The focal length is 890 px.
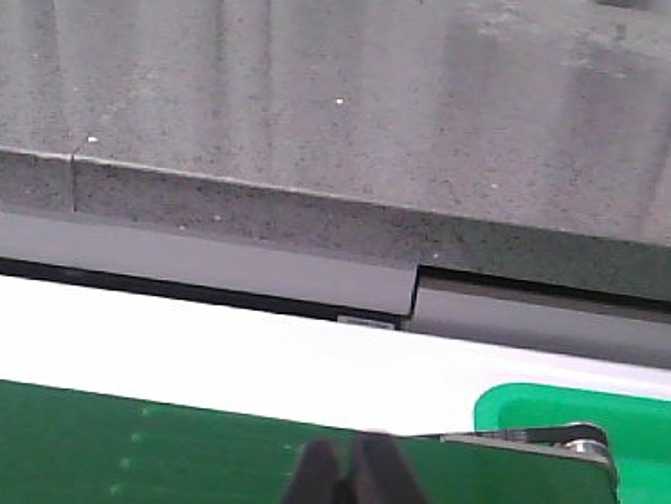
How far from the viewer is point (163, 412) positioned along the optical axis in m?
0.390

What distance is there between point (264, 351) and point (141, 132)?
16.7cm

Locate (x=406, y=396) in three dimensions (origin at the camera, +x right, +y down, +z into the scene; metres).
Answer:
(0.043, 0.087, 0.531)

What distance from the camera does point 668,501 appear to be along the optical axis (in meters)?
0.474

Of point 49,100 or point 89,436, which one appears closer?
point 89,436

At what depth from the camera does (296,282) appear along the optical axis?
1.934ft

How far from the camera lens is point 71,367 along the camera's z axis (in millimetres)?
519

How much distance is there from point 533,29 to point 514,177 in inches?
15.91

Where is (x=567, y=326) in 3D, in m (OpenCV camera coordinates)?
(0.153, 0.049, 0.585)

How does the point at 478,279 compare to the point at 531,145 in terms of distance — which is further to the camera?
the point at 531,145

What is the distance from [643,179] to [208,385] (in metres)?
0.332

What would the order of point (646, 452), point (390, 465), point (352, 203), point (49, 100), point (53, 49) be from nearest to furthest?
point (390, 465) < point (646, 452) < point (352, 203) < point (49, 100) < point (53, 49)

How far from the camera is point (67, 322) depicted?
55.7 centimetres

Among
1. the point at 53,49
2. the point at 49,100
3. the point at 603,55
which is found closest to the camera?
the point at 49,100

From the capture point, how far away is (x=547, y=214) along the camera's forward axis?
21.81 inches

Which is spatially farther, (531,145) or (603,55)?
(603,55)

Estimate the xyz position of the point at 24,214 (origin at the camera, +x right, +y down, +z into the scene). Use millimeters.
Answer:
(-200, -24, 577)

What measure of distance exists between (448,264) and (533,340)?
3.48 inches

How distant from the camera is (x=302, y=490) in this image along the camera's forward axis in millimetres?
96

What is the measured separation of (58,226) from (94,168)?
0.192ft

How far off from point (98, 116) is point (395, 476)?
1.785ft

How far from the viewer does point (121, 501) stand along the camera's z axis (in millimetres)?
344

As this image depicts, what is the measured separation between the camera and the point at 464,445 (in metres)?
0.394
